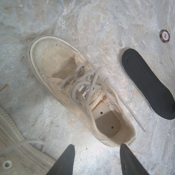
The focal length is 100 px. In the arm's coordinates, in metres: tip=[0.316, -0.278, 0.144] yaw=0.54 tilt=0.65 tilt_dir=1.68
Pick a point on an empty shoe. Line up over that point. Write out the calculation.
Empty shoe: at (80, 91)
Spot straight below the gripper: (80, 122)
Gap right in the image ≈ -0.010 m
Gap up in the image ≈ 0.057 m
Image right, in the arm's axes = (cos(yaw), sin(yaw)) = (cos(0.54), sin(0.54)) = (0.858, 0.514)
Image up, in the arm's axes = (-sin(yaw), cos(yaw)) = (-0.514, 0.858)
Move = gap right · image right + gap up · image up = -0.010 · (0.858, 0.514) + 0.057 · (-0.514, 0.858) = (-0.038, 0.044) m
Target = tip + move = (0.316, -0.278) + (-0.038, 0.044) = (0.278, -0.234) m
Distance to move = √((-0.038)² + 0.044²) = 0.058 m
Lined up already (within 0.02 m)? 0.058 ≥ 0.02, so no
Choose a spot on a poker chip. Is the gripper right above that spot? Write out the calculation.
Poker chip: at (164, 37)
Spot straight below the gripper: (80, 122)
Gap right in the image ≈ 0.258 m
Gap up in the image ≈ 0.230 m
Image right, in the arm's axes = (cos(yaw), sin(yaw)) = (cos(0.54), sin(0.54)) = (0.858, 0.514)
Image up, in the arm's axes = (-sin(yaw), cos(yaw)) = (-0.514, 0.858)
Move = gap right · image right + gap up · image up = 0.258 · (0.858, 0.514) + 0.230 · (-0.514, 0.858) = (0.103, 0.330) m
Target = tip + move = (0.316, -0.278) + (0.103, 0.330) = (0.419, 0.052) m
Distance to move = √(0.103² + 0.330²) = 0.346 m
Lined up (within 0.02 m)? 0.346 ≥ 0.02, so no
